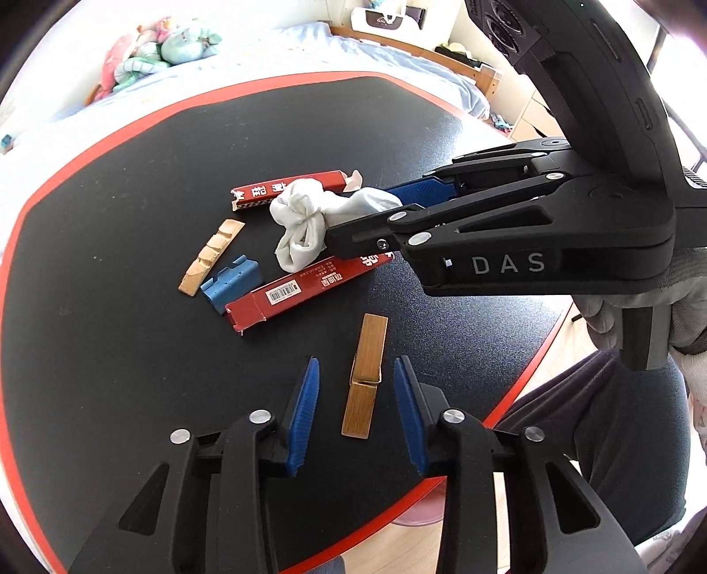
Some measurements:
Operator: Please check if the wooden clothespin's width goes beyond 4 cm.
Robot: No
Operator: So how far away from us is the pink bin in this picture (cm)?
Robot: Close to 31.4 cm.
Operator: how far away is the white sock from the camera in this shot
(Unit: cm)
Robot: The white sock sits about 13.0 cm away.
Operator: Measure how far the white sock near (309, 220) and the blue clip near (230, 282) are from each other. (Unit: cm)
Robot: Around 5.1 cm, point to point.
